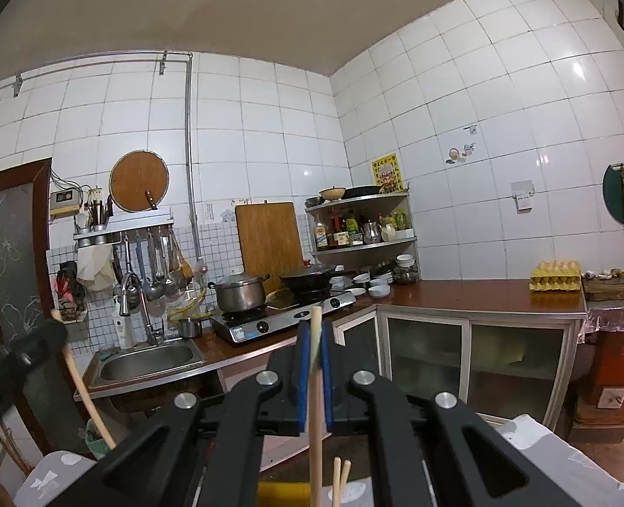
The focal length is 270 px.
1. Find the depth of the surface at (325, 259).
The z-distance from the camera to the surface at (325, 259) is 1.97 m.
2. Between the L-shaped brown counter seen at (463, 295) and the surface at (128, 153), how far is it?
distance from the surface at (128, 153) to the L-shaped brown counter seen at (463, 295) is roughly 2.05 m
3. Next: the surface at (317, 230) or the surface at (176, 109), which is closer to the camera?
Out of the surface at (317, 230) and the surface at (176, 109), closest to the camera is the surface at (176, 109).
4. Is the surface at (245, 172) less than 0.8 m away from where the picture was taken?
No
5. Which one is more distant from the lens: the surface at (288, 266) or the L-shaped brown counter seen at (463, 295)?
Of the pair the surface at (288, 266) and the L-shaped brown counter seen at (463, 295), the one farther out is the surface at (288, 266).
